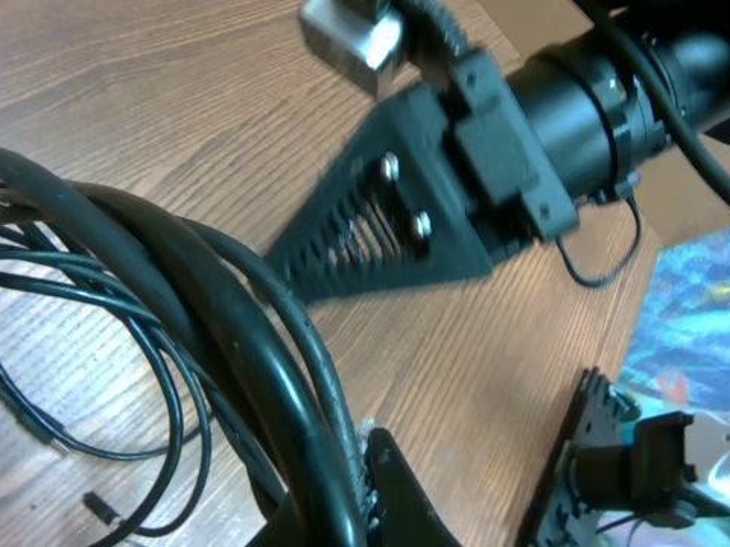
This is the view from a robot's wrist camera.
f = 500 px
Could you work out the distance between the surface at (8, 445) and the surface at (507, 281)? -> ~0.518m
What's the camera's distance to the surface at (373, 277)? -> That's 0.164m.
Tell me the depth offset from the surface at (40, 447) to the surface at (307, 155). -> The surface at (307, 155) is farther by 0.205m.
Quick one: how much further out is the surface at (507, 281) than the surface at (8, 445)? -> Depth difference is 0.315m.
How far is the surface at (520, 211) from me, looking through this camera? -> The surface at (520, 211) sits about 0.151m away.
